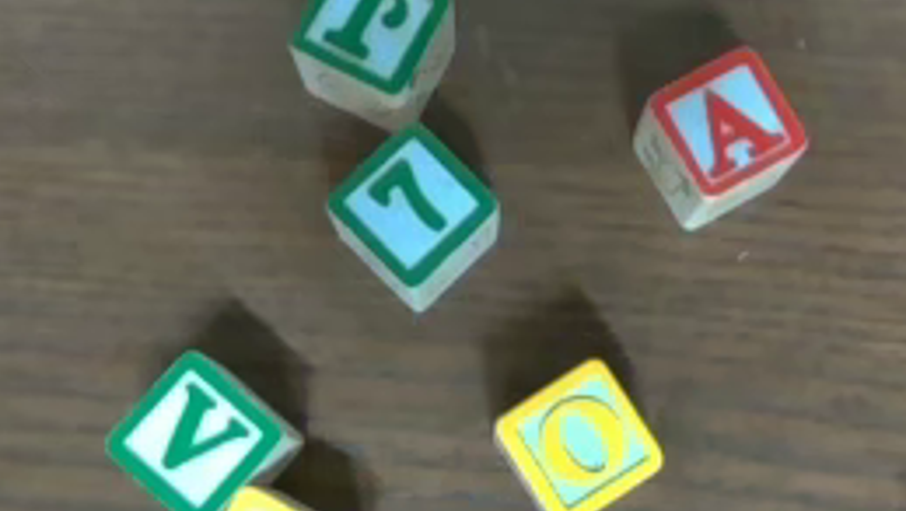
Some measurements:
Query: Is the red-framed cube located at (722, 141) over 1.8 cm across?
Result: Yes.
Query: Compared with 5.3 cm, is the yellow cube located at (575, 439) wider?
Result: No.
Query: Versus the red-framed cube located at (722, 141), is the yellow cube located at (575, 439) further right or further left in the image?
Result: left
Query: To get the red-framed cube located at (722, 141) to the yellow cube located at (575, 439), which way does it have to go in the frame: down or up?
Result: down
